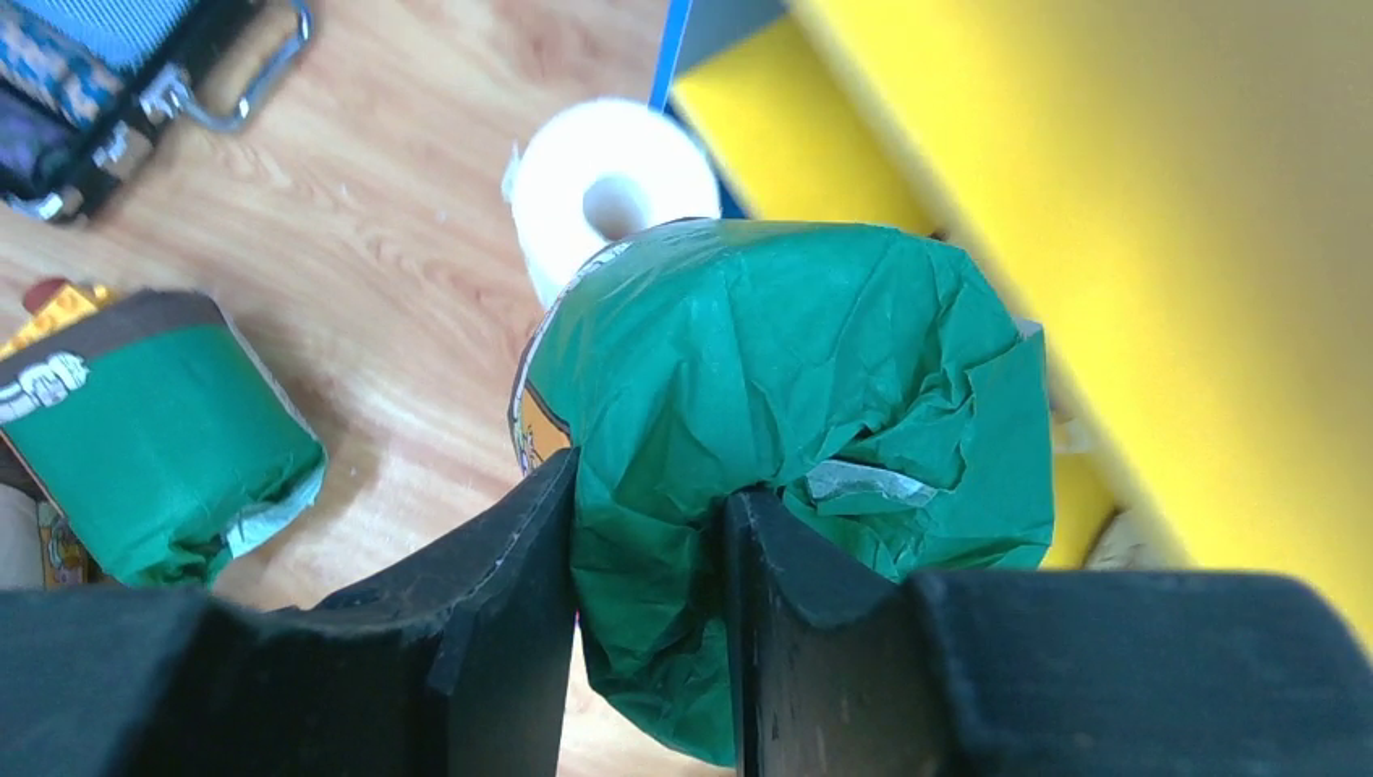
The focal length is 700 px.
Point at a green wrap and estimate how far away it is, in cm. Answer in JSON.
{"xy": [777, 373], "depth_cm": 12.3}
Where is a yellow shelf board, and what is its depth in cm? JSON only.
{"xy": [1134, 195], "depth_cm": 22.5}
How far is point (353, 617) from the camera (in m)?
0.061
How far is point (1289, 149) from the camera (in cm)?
23.6
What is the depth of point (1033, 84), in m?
0.225
